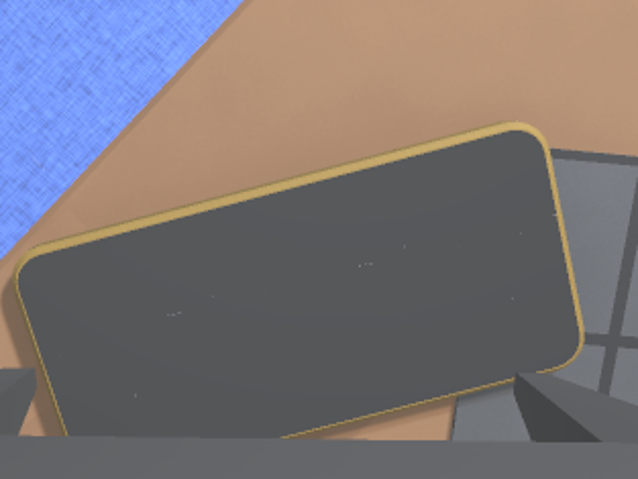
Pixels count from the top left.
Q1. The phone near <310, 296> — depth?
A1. 19.8 centimeters.

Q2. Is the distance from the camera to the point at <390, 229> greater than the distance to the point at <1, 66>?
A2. No.

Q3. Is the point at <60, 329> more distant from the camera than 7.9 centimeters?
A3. Yes.

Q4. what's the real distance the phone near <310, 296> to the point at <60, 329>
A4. 6.7 centimeters.

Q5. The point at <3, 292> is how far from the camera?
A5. 20.1 centimeters.

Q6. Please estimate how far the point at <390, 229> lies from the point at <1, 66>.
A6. 73.1 centimeters.

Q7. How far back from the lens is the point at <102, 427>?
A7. 20.1 centimeters.

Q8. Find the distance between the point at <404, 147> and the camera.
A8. 19.7 centimeters.

